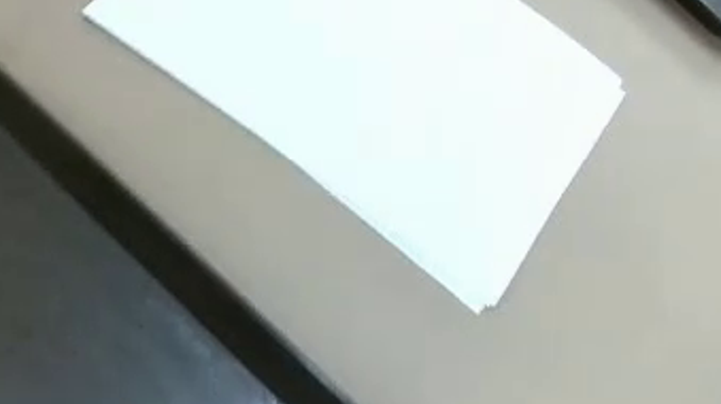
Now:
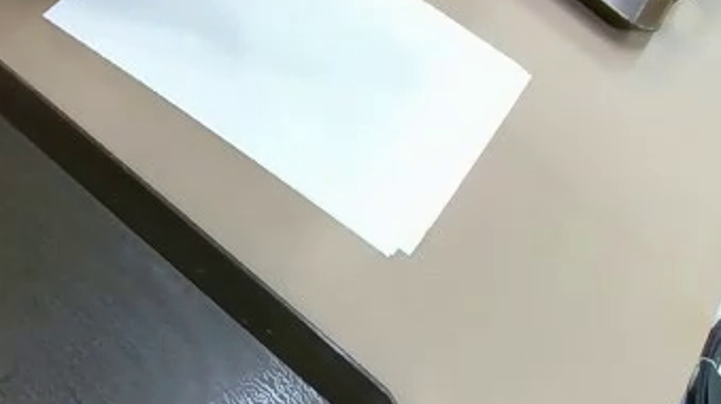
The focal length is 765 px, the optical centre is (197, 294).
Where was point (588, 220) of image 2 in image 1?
[678, 267]
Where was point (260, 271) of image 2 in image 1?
[302, 328]
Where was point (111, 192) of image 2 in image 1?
[132, 231]
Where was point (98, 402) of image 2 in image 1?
out of view
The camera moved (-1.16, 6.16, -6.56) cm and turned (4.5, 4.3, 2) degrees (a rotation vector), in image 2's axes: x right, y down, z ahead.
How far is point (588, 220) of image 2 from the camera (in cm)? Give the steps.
Same point in image 1: (678, 267)
Lens distortion: too large to triangulate
Depth ≈ 51.5 cm
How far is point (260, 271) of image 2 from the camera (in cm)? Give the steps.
Same point in image 1: (302, 328)
Lens distortion: small
With the camera's turn undone = (302, 328) rotated by (-4.5, -4.3, -2) degrees = (247, 385)
Shift in y = 385 − 271 = 114 px
Pixels from centre = 385 − 294 = 91 px
Depth = (focal length × move down − pixels from centre × move ahead) / shift = (765 × 6.16 − 91 × (-6.56)) / 114 = (4712.4 − (-596.96)) / 114 = 5309.36 / 114 = 46.6 cm
